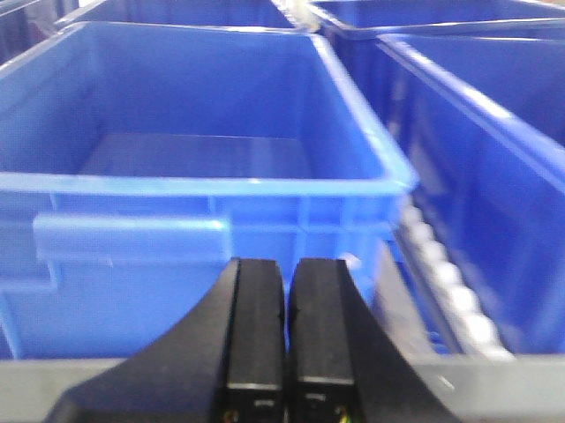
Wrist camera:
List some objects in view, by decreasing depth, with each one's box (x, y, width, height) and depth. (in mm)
- blue plastic bin: [0, 23, 415, 335]; 589 mm
- blue plastic bin: [380, 34, 185, 319]; 398 mm
- white roller track: [401, 203, 113, 157]; 384 mm

